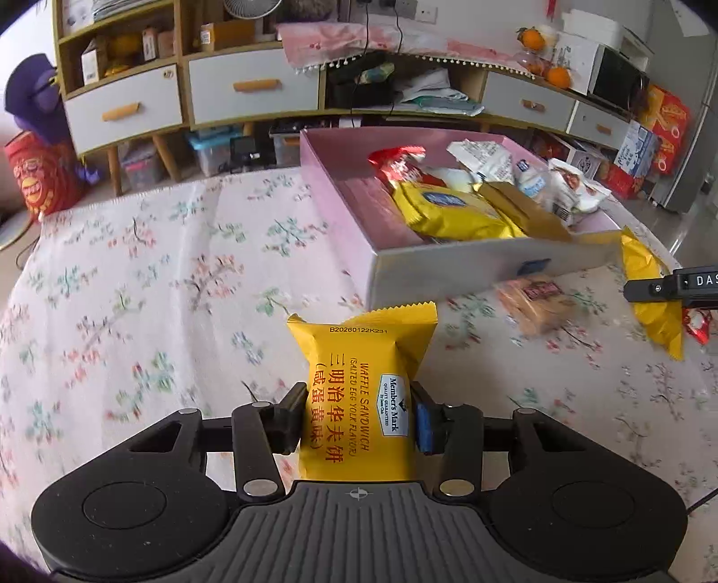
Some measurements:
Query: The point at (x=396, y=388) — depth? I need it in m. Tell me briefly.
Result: The camera sees the point at (x=396, y=388) at a depth of 0.119 meters.
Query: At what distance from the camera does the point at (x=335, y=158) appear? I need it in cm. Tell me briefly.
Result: The point at (x=335, y=158) has a depth from the camera of 30.3 centimeters.
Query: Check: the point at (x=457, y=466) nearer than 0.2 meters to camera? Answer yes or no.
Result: yes
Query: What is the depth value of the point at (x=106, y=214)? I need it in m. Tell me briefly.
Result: In camera coordinates, the point at (x=106, y=214) has a depth of 0.256 meters.
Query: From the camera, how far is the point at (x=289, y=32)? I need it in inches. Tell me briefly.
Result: Looking through the camera, the point at (x=289, y=32) is about 25.9 inches away.
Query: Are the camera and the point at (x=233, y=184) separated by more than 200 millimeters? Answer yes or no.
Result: yes
